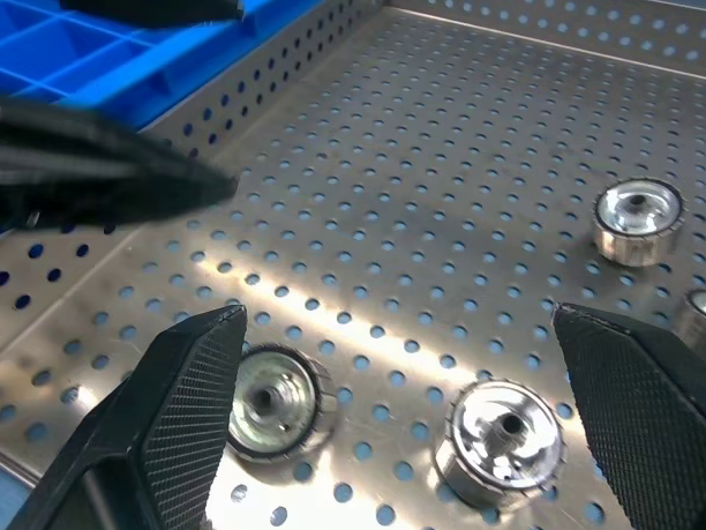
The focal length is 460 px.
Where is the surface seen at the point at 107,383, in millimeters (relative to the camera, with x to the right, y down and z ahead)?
(-100, 48, 183)

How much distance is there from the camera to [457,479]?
6.00 inches

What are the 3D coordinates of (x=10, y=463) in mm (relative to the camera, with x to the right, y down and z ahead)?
(-125, 72, 163)

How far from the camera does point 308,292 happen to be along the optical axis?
0.220 meters

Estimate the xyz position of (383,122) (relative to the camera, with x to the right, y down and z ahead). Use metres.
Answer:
(0.021, -0.098, 0.316)

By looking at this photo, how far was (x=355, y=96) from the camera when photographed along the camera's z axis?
0.333 meters

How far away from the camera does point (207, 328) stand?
0.082 meters

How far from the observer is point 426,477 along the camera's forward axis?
0.548ft

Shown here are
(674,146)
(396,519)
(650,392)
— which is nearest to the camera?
(650,392)

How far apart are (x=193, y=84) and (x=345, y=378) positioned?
17.7 cm

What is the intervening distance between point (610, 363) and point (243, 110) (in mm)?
269

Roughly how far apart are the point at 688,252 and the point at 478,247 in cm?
11.2

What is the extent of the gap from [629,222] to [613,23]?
0.787 feet

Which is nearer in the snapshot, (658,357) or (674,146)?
(658,357)

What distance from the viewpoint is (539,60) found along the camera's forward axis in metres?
0.379

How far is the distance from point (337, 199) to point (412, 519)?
16.8cm

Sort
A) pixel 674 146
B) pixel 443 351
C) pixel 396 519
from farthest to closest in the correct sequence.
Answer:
1. pixel 674 146
2. pixel 443 351
3. pixel 396 519

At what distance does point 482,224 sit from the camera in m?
0.258

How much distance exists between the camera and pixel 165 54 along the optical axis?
0.728 feet

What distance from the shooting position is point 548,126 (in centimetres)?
32.1

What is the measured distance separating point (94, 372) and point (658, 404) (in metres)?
0.194

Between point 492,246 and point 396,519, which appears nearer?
point 396,519
